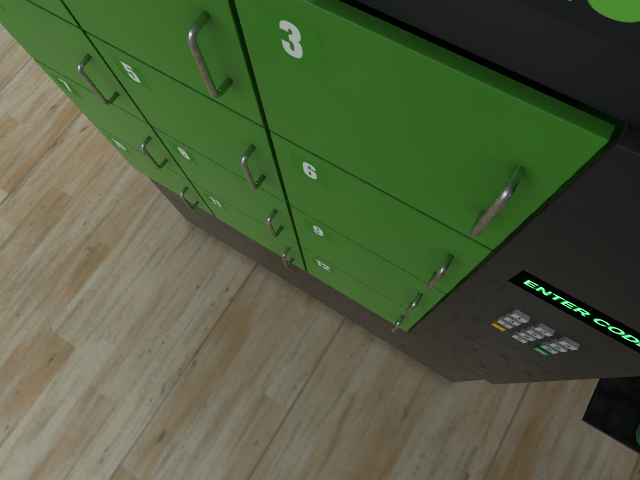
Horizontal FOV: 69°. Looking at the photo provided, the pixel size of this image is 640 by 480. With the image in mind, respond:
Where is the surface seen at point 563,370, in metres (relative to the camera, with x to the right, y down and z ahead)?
(0.451, 0.242, 0.861)

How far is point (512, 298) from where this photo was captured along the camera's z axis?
2.295ft

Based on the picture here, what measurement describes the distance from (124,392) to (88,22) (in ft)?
5.270

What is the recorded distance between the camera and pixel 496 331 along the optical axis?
886mm

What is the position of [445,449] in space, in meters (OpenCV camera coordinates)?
(0.485, 0.809, 1.796)

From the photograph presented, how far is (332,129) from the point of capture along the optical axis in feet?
1.851

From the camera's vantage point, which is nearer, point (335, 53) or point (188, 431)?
point (335, 53)

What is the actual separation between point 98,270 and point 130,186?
420mm

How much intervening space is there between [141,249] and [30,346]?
607 millimetres

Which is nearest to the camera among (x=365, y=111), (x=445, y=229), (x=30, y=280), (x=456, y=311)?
(x=365, y=111)

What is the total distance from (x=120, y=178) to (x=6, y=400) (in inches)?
41.77

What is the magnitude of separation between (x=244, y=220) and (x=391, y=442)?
1093 millimetres

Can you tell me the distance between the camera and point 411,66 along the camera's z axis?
391mm

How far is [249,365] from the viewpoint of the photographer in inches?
75.83

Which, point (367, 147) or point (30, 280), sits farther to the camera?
point (30, 280)

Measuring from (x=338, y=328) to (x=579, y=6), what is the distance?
1751mm

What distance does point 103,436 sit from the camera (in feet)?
6.114

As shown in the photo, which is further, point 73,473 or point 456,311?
point 73,473

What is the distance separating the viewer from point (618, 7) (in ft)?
0.902

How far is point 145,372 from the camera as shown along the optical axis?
1.935m

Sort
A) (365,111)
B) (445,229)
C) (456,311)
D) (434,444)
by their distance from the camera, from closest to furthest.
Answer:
(365,111)
(445,229)
(456,311)
(434,444)

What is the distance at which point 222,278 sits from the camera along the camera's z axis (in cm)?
204.8

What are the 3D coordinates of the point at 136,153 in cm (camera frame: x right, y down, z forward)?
(-53.8, -25.4, 136.4)
